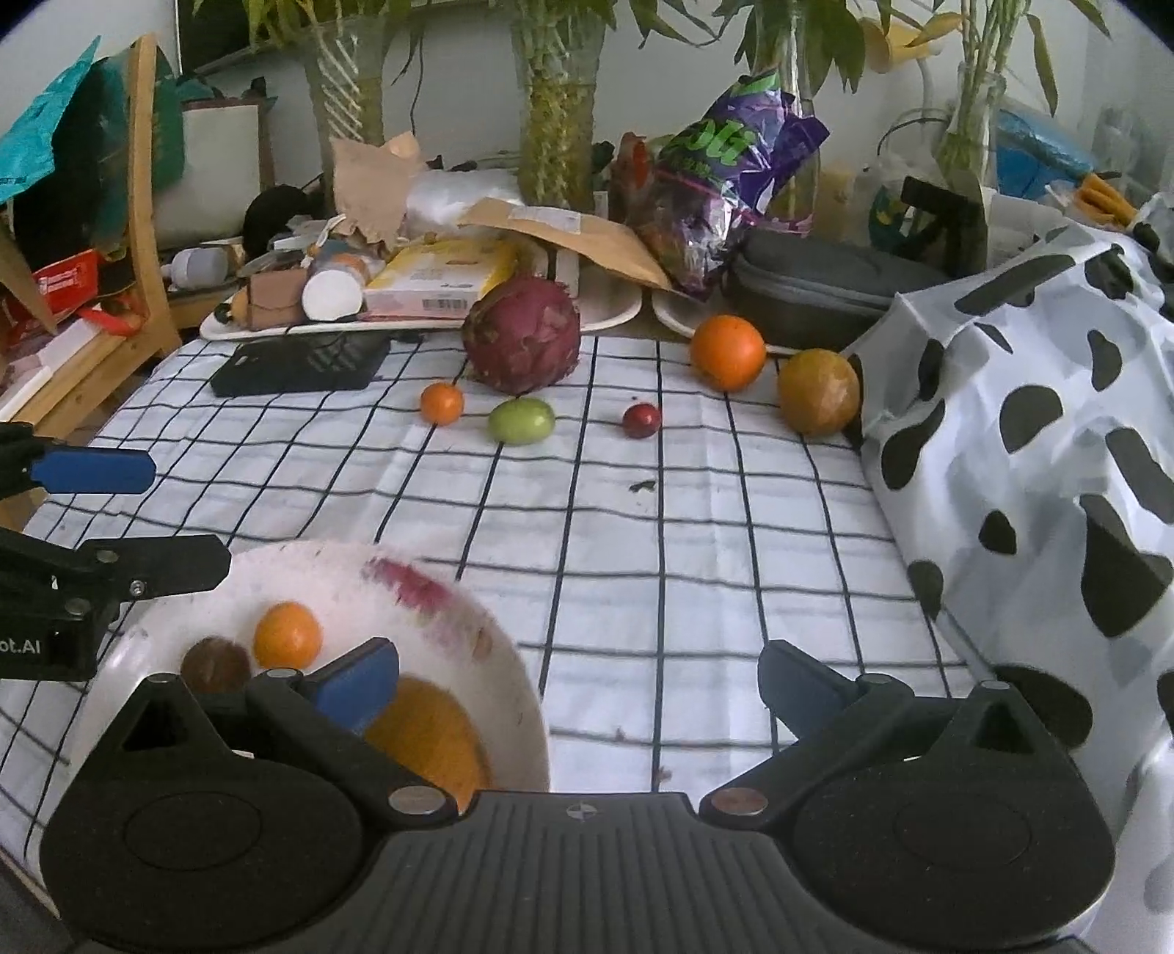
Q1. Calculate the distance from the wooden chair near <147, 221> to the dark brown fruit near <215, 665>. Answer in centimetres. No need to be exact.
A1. 85

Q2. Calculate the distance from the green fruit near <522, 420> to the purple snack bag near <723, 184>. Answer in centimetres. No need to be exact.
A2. 27

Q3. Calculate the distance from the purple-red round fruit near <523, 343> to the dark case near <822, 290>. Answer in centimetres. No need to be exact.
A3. 21

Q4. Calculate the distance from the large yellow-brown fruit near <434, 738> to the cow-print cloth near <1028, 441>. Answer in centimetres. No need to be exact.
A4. 33

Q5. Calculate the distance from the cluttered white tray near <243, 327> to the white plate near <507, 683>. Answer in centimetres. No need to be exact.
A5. 44

